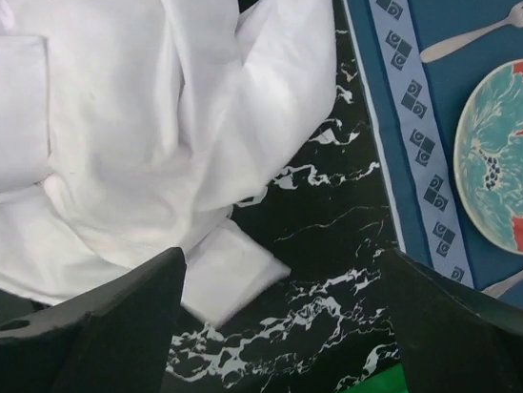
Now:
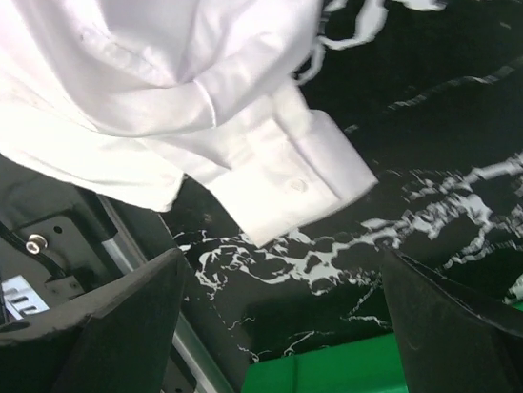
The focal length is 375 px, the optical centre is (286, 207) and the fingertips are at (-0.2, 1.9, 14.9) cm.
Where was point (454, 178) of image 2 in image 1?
[317, 286]
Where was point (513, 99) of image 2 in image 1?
[342, 237]
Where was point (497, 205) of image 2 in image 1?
[344, 302]
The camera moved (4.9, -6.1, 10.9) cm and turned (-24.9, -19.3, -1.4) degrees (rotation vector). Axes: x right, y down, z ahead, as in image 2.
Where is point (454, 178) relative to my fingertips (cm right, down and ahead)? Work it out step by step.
In image 1: (317, 286)
Lens distortion: small
Corrected for the turn = (317, 286) rotated by (24.9, 19.3, 1.4) degrees = (456, 121)
Parallax in y = 121 − 178 = -57 px
Pixels from centre = 121 − 207 = -86 px
Depth = (focal length × move down − pixels from centre × move ahead) ÷ parallax = (375 × (-6.1) − (-86) × 10.9) ÷ (-57) = (-2287.5 − (-937.4)) ÷ (-57) = -1350.1 ÷ (-57) = 23.7 cm
Right of the camera = (x − centre x) × depth ÷ focal length = (454 − 286) × 23.7 ÷ 375 = 10.6 cm
Down from the camera = (y − centre y) × depth ÷ focal length = (178 − 207) × 23.7 ÷ 375 = -1.8 cm
Offset = (right, down, depth) − fingertips = (10.6, -1.8, 23.7) − (-0.2, 1.9, 14.9) = (10.8, -3.7, 8.8) cm
Between the fingers? no
